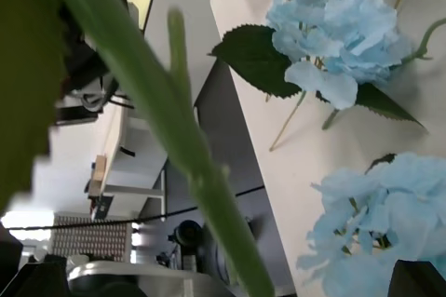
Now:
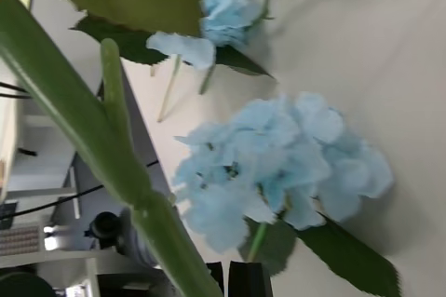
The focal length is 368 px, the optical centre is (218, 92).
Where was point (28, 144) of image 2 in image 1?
[128, 144]
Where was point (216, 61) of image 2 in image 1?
[356, 101]
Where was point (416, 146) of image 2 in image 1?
out of view
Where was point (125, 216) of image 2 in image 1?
[206, 228]
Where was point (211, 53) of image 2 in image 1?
[355, 92]
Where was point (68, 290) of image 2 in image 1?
out of view
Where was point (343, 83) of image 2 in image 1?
out of view
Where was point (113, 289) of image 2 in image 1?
out of view
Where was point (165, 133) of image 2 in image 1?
[276, 163]
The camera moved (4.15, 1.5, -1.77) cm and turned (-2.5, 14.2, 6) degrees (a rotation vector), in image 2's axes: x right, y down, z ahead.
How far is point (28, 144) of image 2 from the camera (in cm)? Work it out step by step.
In image 1: (128, 144)
Lens distortion: small
Corrected for the turn = (128, 144) rotated by (2.5, -14.2, -6) degrees = (30, 147)
Shift in y = 147 - 144 = 3 px, too small to triangulate
Depth by eye ≈ 315.9 cm
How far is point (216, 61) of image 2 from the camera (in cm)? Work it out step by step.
In image 1: (356, 101)
Lens distortion: small
Corrected for the turn = (356, 101) rotated by (2.5, -14.2, -6) degrees = (259, 76)
Shift in x = 259 - 216 = 43 px
Pixels from centre = 259 - 218 = 41 px
Depth = (focal length · move right - pixels from centre · move ahead) / shift = (368 · 4.15 - 41 · (-1.77)) / 43 = (1527.2 - (-72.57)) / 43 = 1599.77 / 43 = 37.2 cm
